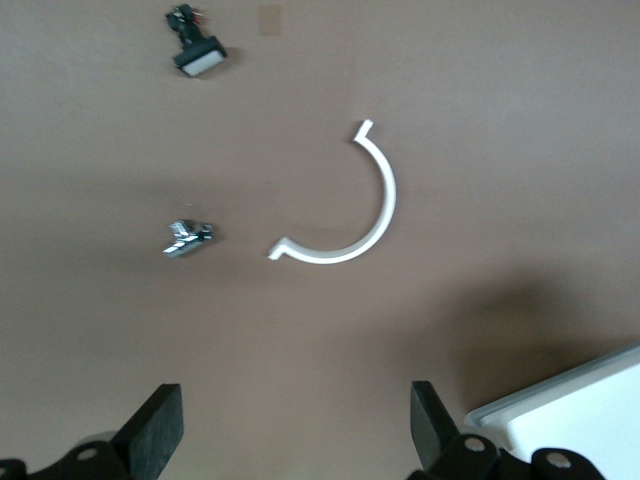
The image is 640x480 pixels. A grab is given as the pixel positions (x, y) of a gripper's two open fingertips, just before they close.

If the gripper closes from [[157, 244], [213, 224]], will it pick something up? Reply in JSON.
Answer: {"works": false, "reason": "slips"}

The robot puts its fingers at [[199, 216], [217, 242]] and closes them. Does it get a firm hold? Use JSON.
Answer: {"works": true}

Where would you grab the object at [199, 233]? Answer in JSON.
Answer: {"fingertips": [[174, 212], [198, 254]]}

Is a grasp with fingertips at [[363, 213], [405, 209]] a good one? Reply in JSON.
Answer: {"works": true}

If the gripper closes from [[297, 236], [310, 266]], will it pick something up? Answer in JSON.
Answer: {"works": false, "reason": "off_balance"}

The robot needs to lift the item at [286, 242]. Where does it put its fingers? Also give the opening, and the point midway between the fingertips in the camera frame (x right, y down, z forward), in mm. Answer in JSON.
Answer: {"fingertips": [[363, 223], [385, 239]], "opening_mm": 33, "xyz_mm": [63, -16, 475]}

